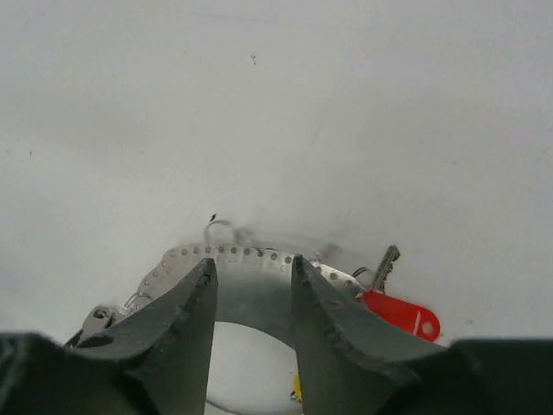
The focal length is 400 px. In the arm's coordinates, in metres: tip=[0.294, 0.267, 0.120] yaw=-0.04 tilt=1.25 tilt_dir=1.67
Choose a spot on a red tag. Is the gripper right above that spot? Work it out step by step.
Red tag: at (405, 315)
Spot straight below the gripper: (317, 299)
Gap right in the picture ≈ 0.049 m
Gap up in the picture ≈ -0.013 m
Picture right, in the arm's axes = (cos(yaw), sin(yaw)) = (cos(-0.04), sin(-0.04)) = (0.999, -0.040)
Picture up, in the arm's axes = (-sin(yaw), cos(yaw)) = (0.040, 0.999)
Move = gap right · picture right + gap up · picture up = 0.049 · (0.999, -0.040) + (-0.013) · (0.040, 0.999) = (0.048, -0.015) m
Target = tip + move = (0.294, 0.267) + (0.048, -0.015) = (0.342, 0.252) m
Length of the move = √(0.048² + (-0.015)²) = 0.050 m
Lined up (within 0.02 m)? 0.050 ≥ 0.02, so no
